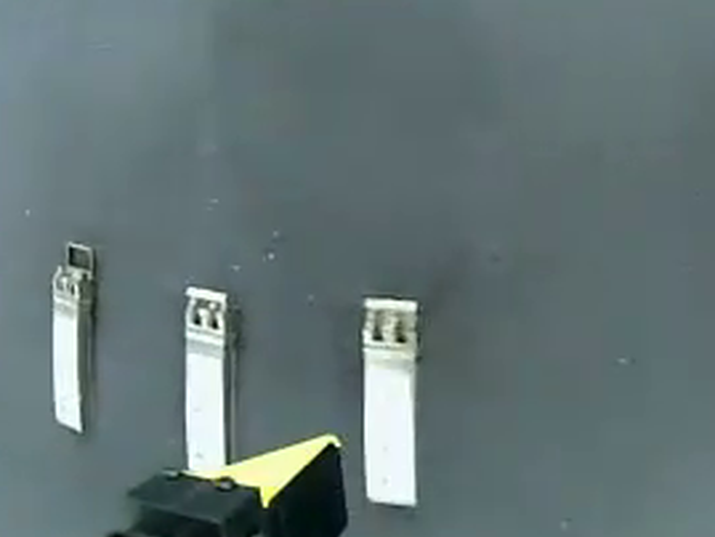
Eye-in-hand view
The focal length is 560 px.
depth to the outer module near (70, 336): 19cm
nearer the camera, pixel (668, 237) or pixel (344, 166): Pixel (668, 237)
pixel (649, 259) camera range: 14cm
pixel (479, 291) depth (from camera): 16cm
